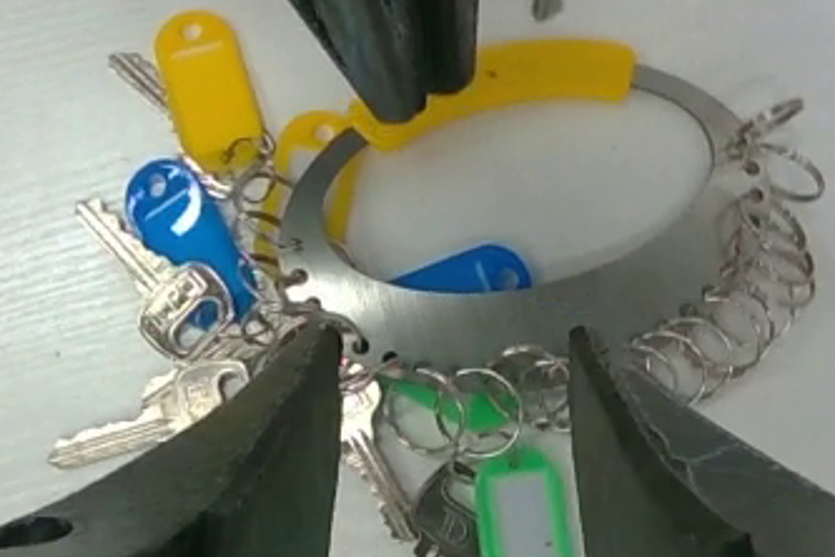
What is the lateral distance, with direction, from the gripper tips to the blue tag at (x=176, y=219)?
left: 0.074 m
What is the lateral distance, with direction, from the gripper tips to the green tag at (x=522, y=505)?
right: 0.015 m
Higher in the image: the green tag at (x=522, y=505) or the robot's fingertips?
the robot's fingertips
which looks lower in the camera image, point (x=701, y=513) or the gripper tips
point (x=701, y=513)
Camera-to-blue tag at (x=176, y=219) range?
about 0.257 m
